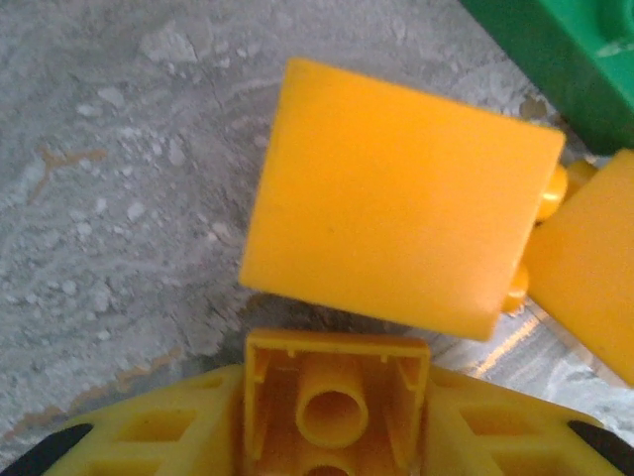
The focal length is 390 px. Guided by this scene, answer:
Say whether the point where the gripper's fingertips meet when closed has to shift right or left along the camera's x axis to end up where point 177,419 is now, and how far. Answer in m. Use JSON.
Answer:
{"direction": "left", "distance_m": 0.028}

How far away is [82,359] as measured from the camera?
0.092 meters

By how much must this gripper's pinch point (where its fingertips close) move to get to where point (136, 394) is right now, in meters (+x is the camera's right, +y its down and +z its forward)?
(-0.047, 0.003, 0.002)

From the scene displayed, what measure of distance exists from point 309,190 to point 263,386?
4.6cm

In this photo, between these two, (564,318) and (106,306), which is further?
(106,306)

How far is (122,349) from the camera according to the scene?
0.302ft

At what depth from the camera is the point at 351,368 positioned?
0.238 ft

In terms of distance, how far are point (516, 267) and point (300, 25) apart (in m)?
0.060

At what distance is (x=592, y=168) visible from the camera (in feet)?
0.256

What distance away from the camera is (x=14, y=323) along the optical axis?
0.090 metres

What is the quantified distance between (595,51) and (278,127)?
52 millimetres

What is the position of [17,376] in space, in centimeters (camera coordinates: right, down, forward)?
(-7.4, 3.3, 9.3)

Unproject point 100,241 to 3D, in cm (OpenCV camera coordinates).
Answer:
(-4.9, 0.1, 8.6)

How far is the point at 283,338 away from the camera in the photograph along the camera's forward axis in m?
0.072

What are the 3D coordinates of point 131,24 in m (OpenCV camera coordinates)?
(-0.038, -0.043, 0.077)

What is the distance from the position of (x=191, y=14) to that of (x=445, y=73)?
0.052 m

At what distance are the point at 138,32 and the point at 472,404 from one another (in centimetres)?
9.5

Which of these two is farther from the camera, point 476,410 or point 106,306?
point 106,306

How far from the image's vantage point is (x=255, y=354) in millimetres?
73

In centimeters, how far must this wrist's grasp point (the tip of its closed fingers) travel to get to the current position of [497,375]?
4.2

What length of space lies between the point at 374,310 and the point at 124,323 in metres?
0.065

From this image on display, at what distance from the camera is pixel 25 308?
9.0cm

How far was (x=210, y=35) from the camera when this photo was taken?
0.077 m

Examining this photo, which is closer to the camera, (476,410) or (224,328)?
(476,410)
